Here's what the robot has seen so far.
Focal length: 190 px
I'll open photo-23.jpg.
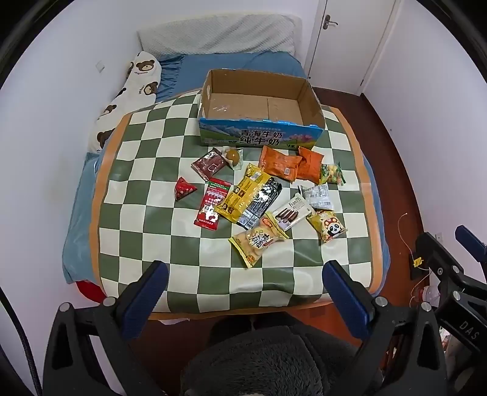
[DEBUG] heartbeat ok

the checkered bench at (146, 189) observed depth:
13.7 in
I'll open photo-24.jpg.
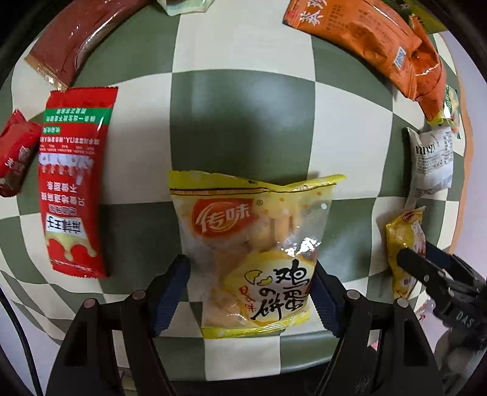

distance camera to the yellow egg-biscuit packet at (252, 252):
3.5 in
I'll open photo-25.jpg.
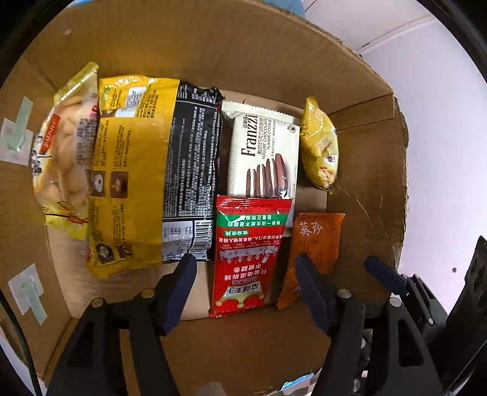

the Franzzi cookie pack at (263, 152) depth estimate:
5.7 in
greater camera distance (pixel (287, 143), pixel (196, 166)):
Pixel (287, 143)
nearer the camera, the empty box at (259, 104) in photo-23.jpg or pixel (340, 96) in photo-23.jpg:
The empty box at (259, 104) in photo-23.jpg
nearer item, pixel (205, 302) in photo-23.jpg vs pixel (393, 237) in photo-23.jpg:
Pixel (205, 302) in photo-23.jpg
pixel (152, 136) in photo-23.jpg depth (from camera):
15.6 in
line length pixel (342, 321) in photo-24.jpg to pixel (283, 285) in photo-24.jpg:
1.5 in
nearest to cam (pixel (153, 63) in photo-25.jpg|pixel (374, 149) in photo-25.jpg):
Pixel (153, 63) in photo-25.jpg
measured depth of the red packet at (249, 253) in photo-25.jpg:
5.9 in
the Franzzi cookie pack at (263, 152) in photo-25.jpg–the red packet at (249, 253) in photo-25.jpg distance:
3.3 in
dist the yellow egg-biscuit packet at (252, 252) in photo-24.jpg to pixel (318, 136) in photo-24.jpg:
2.8 in
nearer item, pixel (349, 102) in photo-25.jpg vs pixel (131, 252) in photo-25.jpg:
Pixel (131, 252) in photo-25.jpg
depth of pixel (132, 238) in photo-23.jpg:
12.2 in
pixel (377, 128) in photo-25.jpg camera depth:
5.8 in
